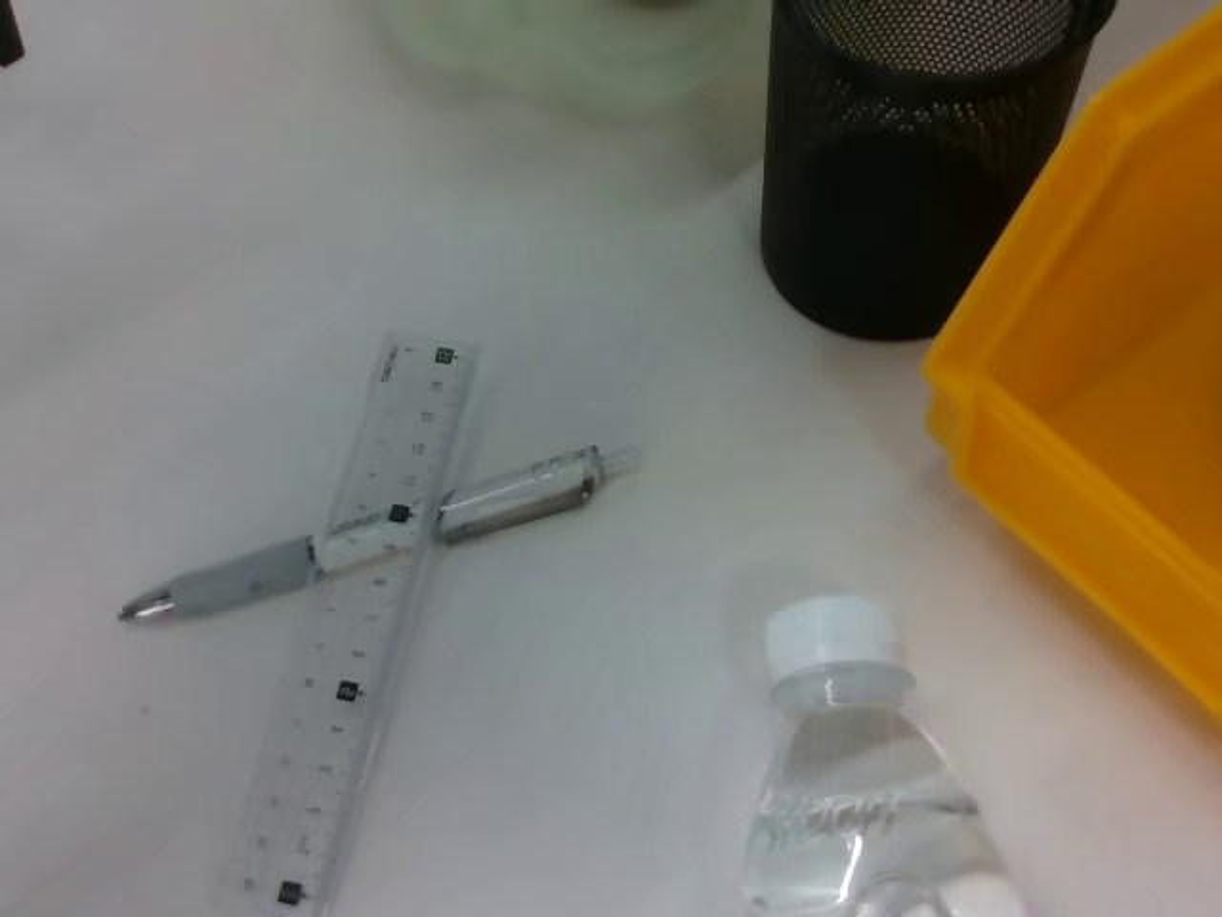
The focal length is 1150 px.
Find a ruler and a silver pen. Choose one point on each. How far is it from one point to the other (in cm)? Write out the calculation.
Ruler: at (340, 677), depth ≈ 31.2 cm
Silver pen: at (558, 486), depth ≈ 32.7 cm
Difference in the image plane ≈ 7.7 cm
Depth difference = 32.7 − 31.2 = 1.5 cm
Total distance = √(difference in the image plane² + depth difference²) = √(7.7² + 1.5²) = 7.8 cm
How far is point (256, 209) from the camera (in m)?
0.397
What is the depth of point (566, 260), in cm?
37.6
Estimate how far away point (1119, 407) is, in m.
0.328
